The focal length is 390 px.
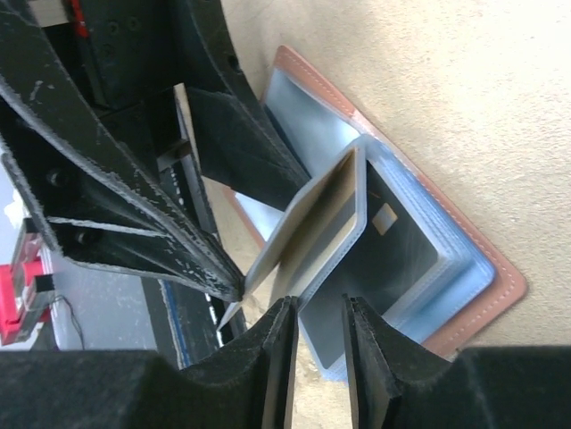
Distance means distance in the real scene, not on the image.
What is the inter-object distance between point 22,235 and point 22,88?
2.516 ft

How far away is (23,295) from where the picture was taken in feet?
2.729

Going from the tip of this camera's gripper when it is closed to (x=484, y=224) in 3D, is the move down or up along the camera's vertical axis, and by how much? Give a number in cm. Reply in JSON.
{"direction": "up", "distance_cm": 3.4}

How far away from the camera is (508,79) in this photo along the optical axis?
0.124m

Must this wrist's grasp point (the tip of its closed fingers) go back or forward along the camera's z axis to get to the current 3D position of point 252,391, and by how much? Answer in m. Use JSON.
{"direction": "back", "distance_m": 0.078}

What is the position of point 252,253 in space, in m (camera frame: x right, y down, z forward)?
(-0.020, 0.025, 0.251)

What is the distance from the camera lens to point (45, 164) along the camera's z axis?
0.493 feet

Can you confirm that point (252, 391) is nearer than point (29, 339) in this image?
Yes

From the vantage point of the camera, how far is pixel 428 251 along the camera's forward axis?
0.137 meters

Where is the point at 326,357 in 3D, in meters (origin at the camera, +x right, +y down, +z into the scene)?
(0.020, 0.066, 0.178)

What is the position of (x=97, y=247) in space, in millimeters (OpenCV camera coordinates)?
(-79, 14, 173)

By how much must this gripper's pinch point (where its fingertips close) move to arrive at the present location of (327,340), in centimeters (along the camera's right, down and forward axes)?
(0.6, 2.1, 3.1)

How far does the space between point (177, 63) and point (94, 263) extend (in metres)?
0.096

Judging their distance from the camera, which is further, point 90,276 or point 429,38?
point 90,276

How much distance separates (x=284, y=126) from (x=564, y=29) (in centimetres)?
13.1

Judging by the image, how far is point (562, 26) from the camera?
111mm

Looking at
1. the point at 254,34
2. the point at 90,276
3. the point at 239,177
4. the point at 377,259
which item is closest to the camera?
the point at 377,259

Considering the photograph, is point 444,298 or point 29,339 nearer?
point 444,298

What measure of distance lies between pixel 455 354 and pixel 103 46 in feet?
0.602

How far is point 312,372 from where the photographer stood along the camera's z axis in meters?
0.214

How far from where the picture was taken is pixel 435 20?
0.144 metres

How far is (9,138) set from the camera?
13.8 centimetres

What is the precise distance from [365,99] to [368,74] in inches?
0.43

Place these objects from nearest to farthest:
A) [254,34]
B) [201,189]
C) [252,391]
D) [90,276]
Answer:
[252,391] → [254,34] → [201,189] → [90,276]

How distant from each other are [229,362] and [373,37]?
14.7 centimetres

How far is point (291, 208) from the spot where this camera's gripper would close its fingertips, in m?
0.043

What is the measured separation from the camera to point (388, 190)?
0.152 m
